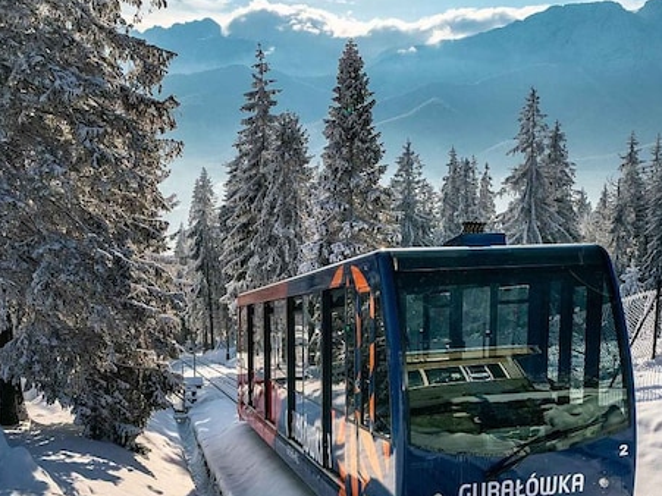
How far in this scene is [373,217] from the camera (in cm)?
2756

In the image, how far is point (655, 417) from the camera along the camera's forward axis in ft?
34.1

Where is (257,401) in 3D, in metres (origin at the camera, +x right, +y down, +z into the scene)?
(-1.59, 3.36, 14.66)

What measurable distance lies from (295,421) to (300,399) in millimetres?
559

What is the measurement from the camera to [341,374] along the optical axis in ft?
26.4

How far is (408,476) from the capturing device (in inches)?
246

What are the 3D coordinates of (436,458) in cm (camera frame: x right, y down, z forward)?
(102, 202, 631)

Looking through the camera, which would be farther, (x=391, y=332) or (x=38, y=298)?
(x=38, y=298)

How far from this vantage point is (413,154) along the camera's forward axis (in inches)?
2236

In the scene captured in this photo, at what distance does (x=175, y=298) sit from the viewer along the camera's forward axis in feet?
46.2

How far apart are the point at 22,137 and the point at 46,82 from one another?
1572 millimetres

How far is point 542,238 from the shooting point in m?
36.6

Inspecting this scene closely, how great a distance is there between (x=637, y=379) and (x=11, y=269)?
38.7ft

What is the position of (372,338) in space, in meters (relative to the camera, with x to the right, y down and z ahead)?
(0.44, 0.95, 7.01)

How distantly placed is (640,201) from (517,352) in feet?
165

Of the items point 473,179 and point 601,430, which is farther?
point 473,179

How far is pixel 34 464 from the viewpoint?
9.86m

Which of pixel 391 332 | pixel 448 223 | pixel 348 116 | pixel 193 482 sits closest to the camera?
pixel 391 332

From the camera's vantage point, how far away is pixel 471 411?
6563 millimetres

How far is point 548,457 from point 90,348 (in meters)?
8.92

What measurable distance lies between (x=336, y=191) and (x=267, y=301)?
569 inches

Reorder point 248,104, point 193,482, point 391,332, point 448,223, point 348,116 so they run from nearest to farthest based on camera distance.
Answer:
point 391,332 → point 193,482 → point 348,116 → point 248,104 → point 448,223

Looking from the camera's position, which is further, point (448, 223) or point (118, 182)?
point (448, 223)
